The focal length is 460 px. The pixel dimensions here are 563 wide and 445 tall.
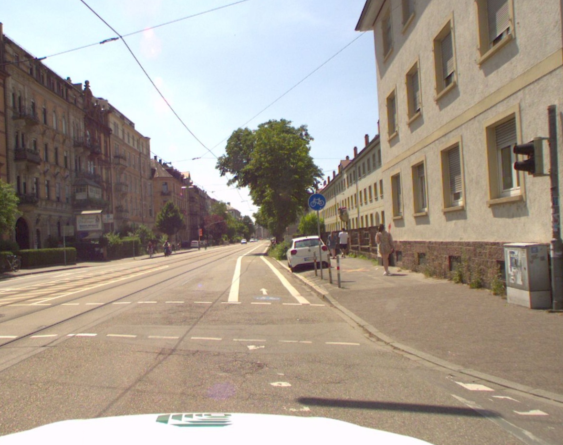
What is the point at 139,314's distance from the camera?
30.8 ft

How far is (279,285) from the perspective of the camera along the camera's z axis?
15287mm

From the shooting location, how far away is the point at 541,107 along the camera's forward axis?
29.7 ft

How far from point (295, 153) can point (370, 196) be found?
18.4 metres

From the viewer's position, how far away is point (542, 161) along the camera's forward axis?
910 centimetres

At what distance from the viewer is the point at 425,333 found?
7.78 meters

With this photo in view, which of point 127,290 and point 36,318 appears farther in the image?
point 127,290

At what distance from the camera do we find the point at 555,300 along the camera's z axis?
334 inches

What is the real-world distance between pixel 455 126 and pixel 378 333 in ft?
22.3

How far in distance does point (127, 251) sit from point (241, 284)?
115 feet

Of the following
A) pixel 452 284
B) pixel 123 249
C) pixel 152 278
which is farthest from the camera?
pixel 123 249

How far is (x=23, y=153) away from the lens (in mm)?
35673

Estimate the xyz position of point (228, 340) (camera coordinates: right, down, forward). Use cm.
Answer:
(-88, 179, 702)

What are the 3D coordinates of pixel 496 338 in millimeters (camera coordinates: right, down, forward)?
(2867, 1618, 7188)

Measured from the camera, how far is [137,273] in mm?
21680

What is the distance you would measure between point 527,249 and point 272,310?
4.71m

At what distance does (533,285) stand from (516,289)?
44 cm

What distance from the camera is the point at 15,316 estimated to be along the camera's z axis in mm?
9526

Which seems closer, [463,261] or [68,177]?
[463,261]

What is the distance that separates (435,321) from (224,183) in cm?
5370

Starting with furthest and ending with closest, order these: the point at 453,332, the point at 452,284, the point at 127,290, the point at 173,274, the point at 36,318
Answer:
the point at 173,274
the point at 127,290
the point at 452,284
the point at 36,318
the point at 453,332

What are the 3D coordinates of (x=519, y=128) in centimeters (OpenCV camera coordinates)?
(419, -170, 972)

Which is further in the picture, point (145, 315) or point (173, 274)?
point (173, 274)
